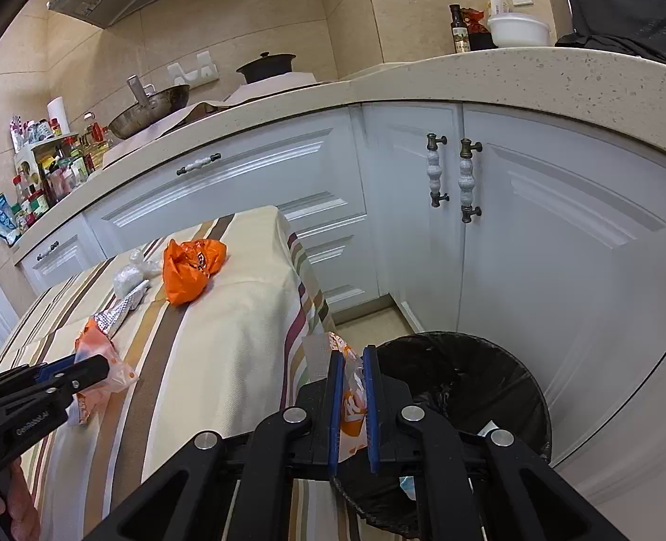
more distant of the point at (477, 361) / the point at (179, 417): the point at (477, 361)
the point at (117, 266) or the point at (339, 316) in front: the point at (117, 266)
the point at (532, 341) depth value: 311 millimeters
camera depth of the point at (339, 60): 970 millimeters
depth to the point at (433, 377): 405 millimeters
